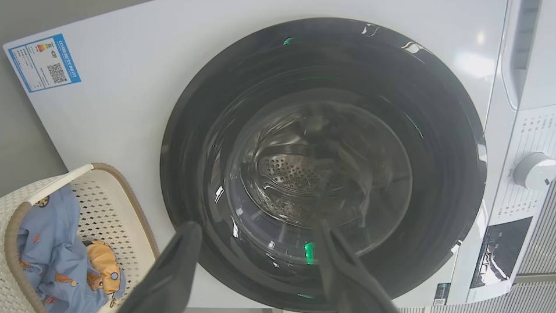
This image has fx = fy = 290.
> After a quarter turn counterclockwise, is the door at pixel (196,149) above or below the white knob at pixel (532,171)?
below
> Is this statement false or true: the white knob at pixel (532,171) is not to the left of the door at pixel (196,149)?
true
